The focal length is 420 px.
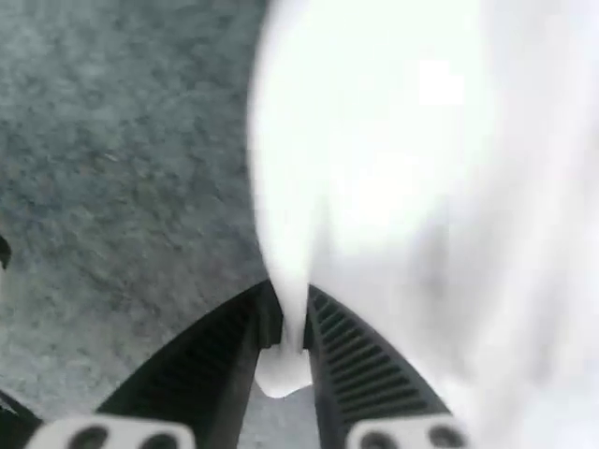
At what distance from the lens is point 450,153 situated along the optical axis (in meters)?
0.106

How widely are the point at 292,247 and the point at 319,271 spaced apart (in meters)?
0.012

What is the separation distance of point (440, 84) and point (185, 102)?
0.061m

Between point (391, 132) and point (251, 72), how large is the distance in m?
0.037

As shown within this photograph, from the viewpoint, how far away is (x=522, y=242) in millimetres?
119

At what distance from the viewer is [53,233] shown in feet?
0.420

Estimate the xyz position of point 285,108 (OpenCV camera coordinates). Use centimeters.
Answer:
(-0.6, -2.8, 10.3)

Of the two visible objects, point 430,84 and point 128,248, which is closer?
point 430,84

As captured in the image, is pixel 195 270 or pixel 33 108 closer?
pixel 33 108

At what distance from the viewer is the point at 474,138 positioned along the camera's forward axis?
0.104 m

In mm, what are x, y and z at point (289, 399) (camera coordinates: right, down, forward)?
(-8, 71, 171)

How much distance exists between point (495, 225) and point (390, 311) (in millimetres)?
42

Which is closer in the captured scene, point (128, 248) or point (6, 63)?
point (6, 63)

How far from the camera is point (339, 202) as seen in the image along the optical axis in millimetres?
114

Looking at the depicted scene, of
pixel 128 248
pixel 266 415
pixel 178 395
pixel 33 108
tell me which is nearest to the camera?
pixel 178 395

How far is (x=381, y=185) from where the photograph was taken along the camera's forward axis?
111 mm

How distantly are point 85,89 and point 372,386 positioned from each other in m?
0.096

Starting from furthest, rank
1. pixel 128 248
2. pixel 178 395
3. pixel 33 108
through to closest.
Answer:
1. pixel 128 248
2. pixel 33 108
3. pixel 178 395

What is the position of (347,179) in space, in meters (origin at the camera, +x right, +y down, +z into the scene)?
(0.010, -0.012, 0.110)

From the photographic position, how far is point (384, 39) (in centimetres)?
9.2

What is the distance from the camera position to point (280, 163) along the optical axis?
0.356 feet

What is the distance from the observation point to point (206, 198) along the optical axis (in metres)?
0.120
